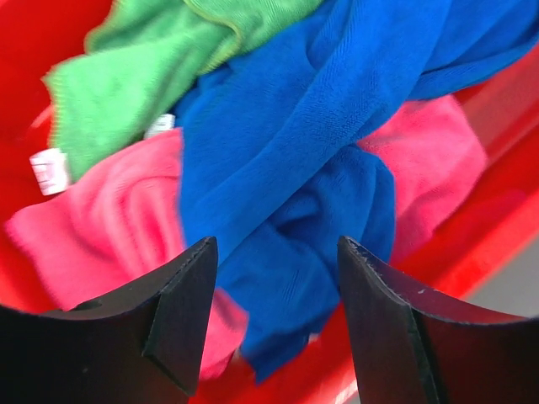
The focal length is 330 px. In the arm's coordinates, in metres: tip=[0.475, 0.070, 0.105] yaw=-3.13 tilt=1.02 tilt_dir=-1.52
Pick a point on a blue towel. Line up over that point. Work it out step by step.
Blue towel: pixel (275, 181)
Spot straight below the gripper: (279, 245)
Offset right in the picture ≈ -0.002 m
Offset up in the picture ≈ 0.033 m
Picture right, in the arm's axes = (cos(yaw), sin(yaw)) = (cos(-3.13), sin(-3.13)) = (-1.000, -0.012)
Picture up, in the arm's axes = (-sin(yaw), cos(yaw)) = (0.012, -1.000)
Move = offset right × picture right + offset up × picture up = -0.002 × (-1.000, -0.012) + 0.033 × (0.012, -1.000) = (0.002, -0.033) m
New position = tip + move = (0.475, 0.070) + (0.002, -0.033) = (0.477, 0.037) m
Distance to move = √(0.002² + (-0.033)²) = 0.033 m
Lined up before the move (within 0.02 m)? 0.033 ≥ 0.02, so no
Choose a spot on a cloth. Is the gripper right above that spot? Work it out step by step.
Cloth: pixel (152, 45)
Spot straight below the gripper: (279, 245)
Offset right in the picture ≈ -0.081 m
Offset up in the picture ≈ 0.125 m
Picture right, in the arm's axes = (cos(yaw), sin(yaw)) = (cos(-3.13), sin(-3.13)) = (-1.000, -0.012)
Picture up, in the arm's axes = (-sin(yaw), cos(yaw)) = (0.012, -1.000)
Move = offset right × picture right + offset up × picture up = -0.081 × (-1.000, -0.012) + 0.125 × (0.012, -1.000) = (0.083, -0.124) m
New position = tip + move = (0.475, 0.070) + (0.083, -0.124) = (0.558, -0.054) m
Distance to move = √(0.083² + (-0.124)²) = 0.149 m
Lined up (within 0.02 m)? 0.149 ≥ 0.02, so no
